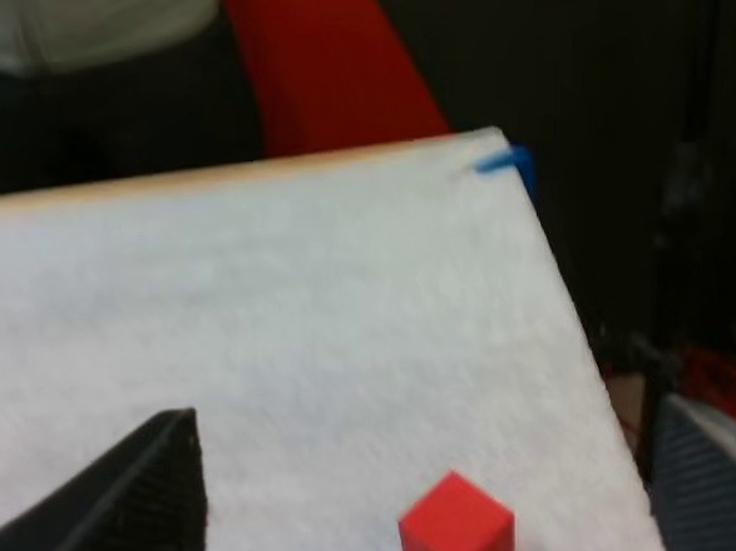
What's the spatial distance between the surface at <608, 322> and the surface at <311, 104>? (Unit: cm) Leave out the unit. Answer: 63.0
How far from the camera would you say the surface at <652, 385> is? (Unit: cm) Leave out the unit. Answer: 106.5
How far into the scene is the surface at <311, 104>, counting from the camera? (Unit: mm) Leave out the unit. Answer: 970
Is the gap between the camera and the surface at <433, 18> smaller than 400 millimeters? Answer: no
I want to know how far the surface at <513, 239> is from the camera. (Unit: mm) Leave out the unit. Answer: 654
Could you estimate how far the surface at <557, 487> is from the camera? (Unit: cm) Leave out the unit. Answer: 44.8
